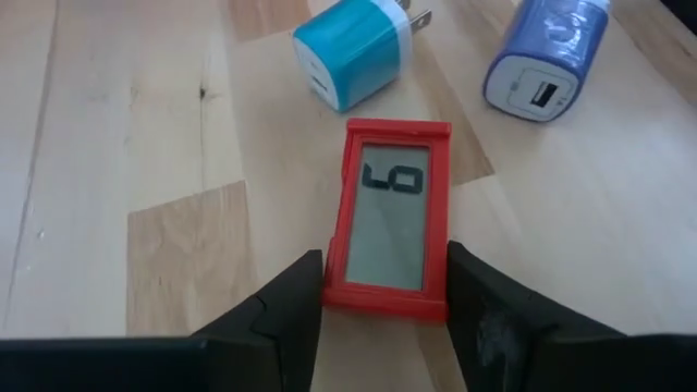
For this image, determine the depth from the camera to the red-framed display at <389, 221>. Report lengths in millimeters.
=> 99 millimeters from the camera.
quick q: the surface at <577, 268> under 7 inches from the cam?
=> Yep.
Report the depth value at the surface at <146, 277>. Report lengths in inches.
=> Roughly 4.3 inches from the viewpoint.
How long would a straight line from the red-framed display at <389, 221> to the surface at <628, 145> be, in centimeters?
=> That's roughly 7.8 centimeters.
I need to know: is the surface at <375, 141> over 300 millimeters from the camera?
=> Nope.
